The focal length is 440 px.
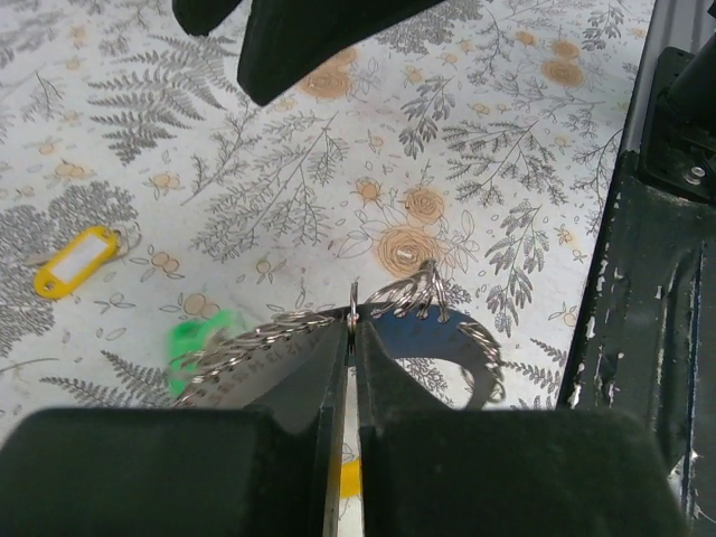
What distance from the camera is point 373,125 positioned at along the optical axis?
32.5 cm

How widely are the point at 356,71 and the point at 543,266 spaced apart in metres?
0.218

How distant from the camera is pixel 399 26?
0.400 m

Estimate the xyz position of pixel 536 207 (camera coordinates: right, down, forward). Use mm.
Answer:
(122, -46, 301)

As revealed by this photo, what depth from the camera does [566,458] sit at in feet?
0.105

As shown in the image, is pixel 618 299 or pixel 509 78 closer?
pixel 618 299

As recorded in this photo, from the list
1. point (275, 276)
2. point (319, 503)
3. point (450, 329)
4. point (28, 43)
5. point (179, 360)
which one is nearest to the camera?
point (319, 503)

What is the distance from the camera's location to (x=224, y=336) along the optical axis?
0.227 metres

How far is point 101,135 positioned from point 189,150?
0.197 ft

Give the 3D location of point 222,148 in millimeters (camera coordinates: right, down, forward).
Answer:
(-95, -86, 296)

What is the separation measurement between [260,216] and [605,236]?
0.758 ft

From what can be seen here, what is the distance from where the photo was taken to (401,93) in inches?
13.73

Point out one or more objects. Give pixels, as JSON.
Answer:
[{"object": "keyring", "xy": [82, 261]}]

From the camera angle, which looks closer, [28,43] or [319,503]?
[319,503]

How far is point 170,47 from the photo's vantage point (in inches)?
13.61

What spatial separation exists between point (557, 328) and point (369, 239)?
12.3cm

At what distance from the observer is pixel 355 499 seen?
0.640ft

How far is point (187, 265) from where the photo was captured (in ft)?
0.809
